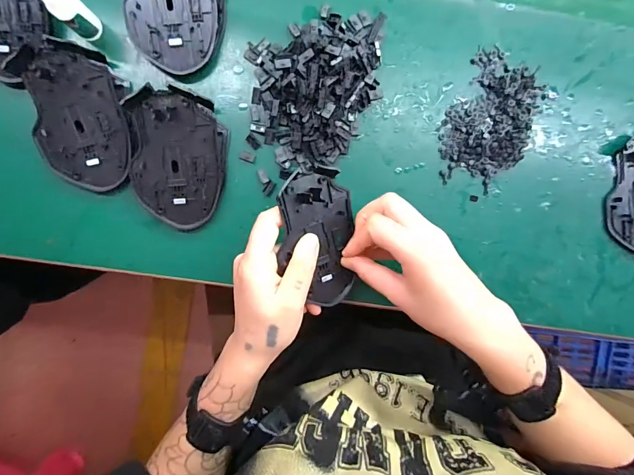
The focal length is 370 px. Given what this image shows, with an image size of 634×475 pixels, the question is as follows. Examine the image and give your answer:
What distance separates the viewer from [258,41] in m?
0.33

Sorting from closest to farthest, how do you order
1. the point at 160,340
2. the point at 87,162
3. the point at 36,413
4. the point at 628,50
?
the point at 87,162 → the point at 628,50 → the point at 160,340 → the point at 36,413

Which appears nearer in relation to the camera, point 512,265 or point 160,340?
point 512,265

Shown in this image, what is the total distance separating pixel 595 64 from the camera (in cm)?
34.8

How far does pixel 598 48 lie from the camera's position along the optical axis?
1.136 ft

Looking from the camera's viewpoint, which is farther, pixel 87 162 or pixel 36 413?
pixel 36 413

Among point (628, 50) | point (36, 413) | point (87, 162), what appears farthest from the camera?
point (36, 413)

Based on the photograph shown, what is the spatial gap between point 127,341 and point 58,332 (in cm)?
22.3

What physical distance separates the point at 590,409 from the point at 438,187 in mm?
243

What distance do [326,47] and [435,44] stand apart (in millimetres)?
106

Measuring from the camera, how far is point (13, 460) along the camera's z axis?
1.20 meters

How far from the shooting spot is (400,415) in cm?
36.4

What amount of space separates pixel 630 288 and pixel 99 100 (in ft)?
1.75

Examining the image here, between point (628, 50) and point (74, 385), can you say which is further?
point (74, 385)

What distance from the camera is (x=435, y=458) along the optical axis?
0.28m

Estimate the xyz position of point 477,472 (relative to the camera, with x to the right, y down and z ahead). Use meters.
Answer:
(0.113, 0.166, 0.259)

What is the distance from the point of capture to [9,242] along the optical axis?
333 millimetres

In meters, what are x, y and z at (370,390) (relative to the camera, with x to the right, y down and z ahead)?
(0.053, 0.152, 0.366)

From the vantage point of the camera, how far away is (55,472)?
3.134 feet

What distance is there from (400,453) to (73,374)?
130.1 cm

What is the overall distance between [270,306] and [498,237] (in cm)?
23.7

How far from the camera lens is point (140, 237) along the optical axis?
336 millimetres

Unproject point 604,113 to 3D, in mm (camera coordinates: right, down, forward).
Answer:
(279, -121, 357)
